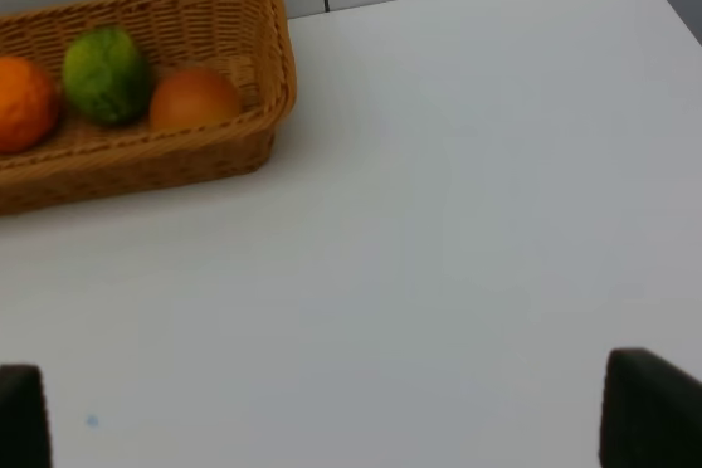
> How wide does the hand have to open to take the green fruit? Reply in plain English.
Just about 0.067 metres.
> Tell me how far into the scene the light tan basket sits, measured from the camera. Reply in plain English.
It's about 0.593 metres away.
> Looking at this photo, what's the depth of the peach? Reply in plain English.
About 0.529 metres.
